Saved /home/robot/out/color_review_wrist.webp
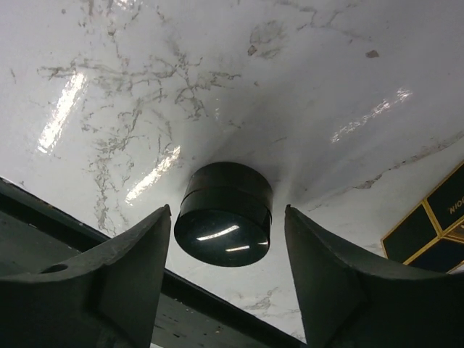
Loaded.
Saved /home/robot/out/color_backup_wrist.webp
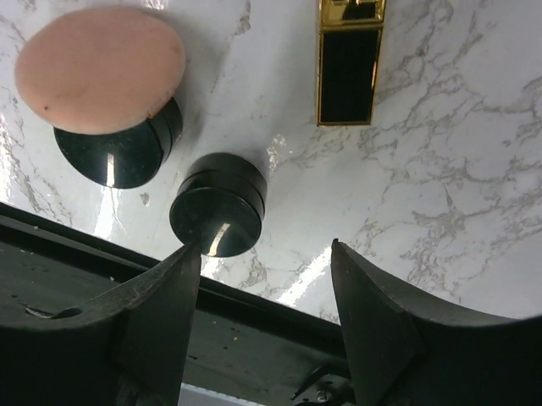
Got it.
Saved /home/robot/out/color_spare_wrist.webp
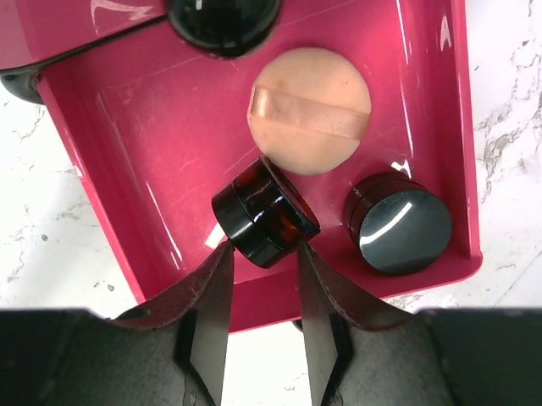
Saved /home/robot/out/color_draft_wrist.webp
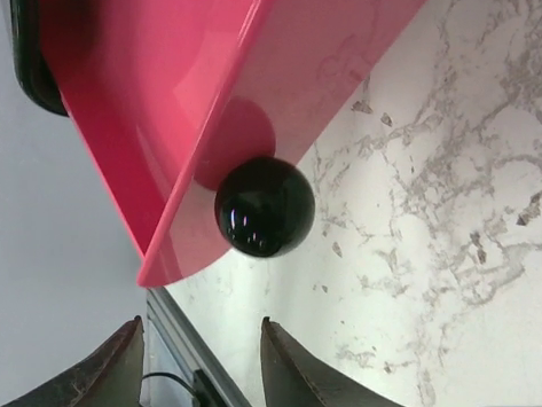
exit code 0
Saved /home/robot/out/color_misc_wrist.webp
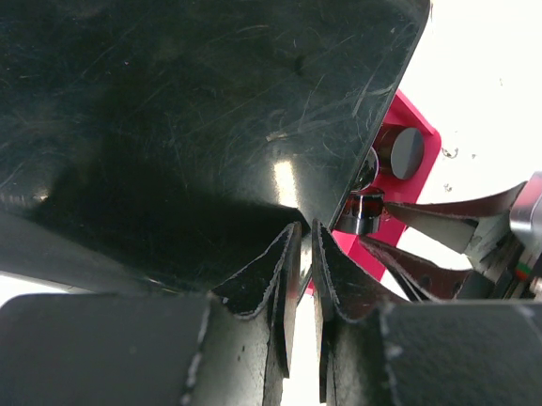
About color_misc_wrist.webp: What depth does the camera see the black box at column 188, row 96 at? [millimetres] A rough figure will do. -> 136 millimeters
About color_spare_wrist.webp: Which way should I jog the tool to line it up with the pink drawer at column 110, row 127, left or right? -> left
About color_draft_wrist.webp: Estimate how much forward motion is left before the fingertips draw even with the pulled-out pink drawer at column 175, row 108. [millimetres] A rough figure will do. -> 109 millimeters
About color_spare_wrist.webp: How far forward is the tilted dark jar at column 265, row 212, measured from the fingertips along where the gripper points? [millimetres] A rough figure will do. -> 8 millimeters
